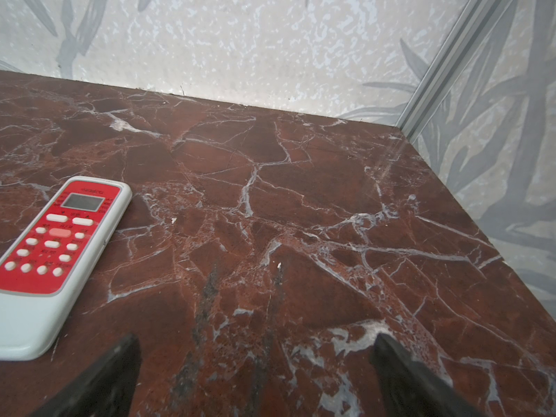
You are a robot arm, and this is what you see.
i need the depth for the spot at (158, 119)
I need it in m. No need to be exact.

0.30 m

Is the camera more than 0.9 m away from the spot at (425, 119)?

no

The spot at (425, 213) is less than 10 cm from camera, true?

no

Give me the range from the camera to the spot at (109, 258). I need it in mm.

169 mm

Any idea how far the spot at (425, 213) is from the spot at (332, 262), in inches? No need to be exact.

6 in

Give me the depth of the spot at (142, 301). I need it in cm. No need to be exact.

16 cm

